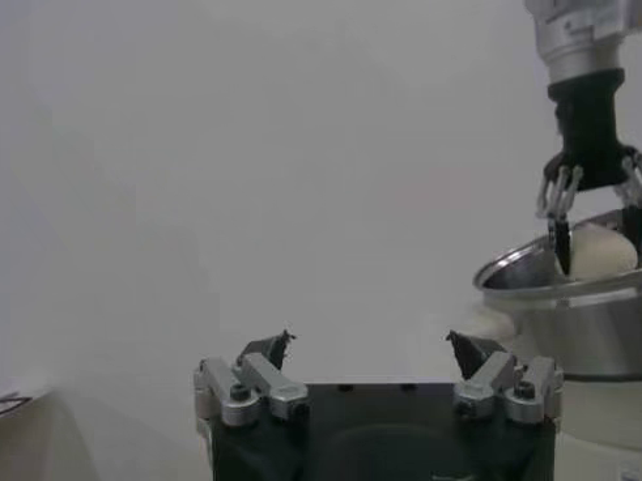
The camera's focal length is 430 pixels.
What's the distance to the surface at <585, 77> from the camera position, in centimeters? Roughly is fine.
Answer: The camera is separated from the surface at <585, 77> by 36 cm.
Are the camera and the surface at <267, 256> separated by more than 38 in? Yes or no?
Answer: no
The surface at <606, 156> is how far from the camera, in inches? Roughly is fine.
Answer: The distance from the camera to the surface at <606, 156> is 15 in.
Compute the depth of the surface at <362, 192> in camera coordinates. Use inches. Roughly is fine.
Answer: The distance between the lens and the surface at <362, 192> is 28 in.
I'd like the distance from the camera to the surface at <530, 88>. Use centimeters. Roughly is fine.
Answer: Looking through the camera, the surface at <530, 88> is about 71 cm away.
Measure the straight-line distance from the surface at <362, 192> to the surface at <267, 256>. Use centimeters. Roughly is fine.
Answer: The vector from the surface at <362, 192> to the surface at <267, 256> has a length of 19 cm.
